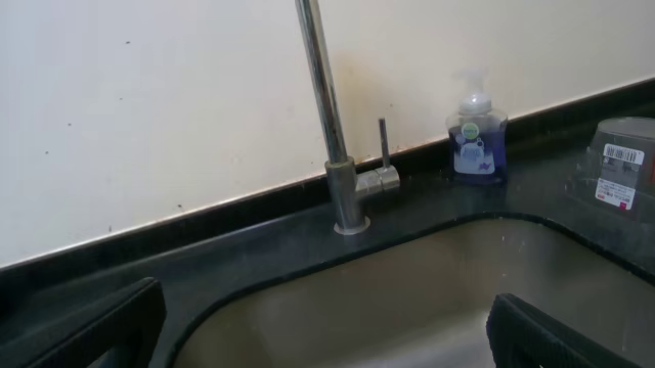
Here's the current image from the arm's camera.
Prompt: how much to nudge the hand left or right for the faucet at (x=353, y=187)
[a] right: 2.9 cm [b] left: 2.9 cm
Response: [a] right: 2.9 cm

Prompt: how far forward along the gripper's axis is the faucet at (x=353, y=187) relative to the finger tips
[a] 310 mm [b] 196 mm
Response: [a] 310 mm

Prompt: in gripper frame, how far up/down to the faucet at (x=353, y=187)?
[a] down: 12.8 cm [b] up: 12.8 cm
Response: [a] down: 12.8 cm

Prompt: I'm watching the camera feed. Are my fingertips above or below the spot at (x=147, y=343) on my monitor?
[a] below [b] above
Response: [b] above

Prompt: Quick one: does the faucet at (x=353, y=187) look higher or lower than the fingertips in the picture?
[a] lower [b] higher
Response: [b] higher

